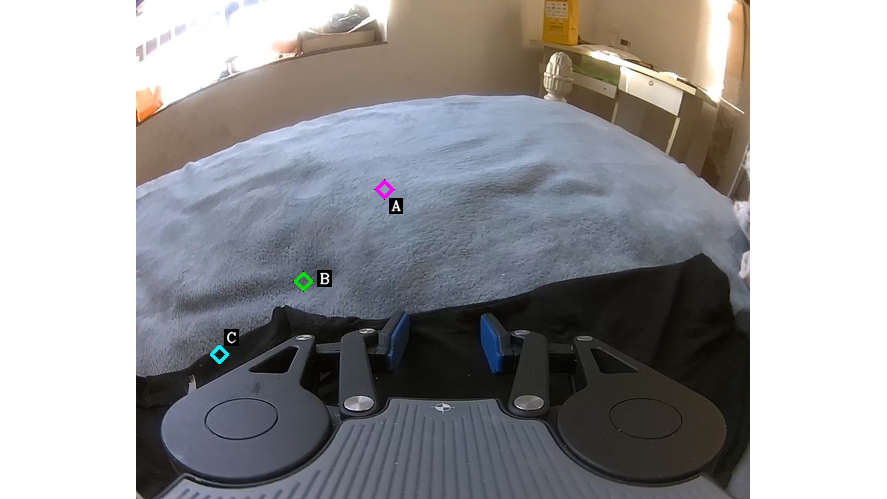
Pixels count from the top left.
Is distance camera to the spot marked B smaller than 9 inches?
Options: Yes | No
Yes

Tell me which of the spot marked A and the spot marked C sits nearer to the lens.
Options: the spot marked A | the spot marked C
the spot marked C

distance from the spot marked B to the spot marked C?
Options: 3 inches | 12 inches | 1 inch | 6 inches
3 inches

